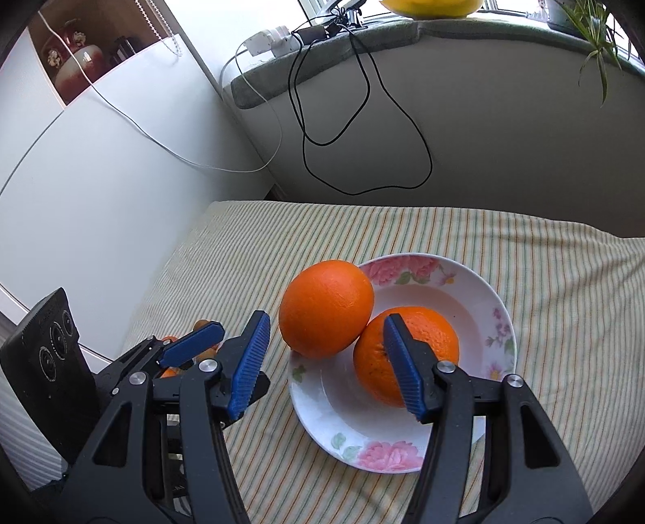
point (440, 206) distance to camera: 19.1 in.
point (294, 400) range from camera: 6.8 in.
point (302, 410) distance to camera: 6.6 in.
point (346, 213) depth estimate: 12.2 in.
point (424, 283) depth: 7.8 in.
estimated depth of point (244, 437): 7.5 in.
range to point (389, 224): 10.8 in.
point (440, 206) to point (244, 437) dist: 20.8 in.
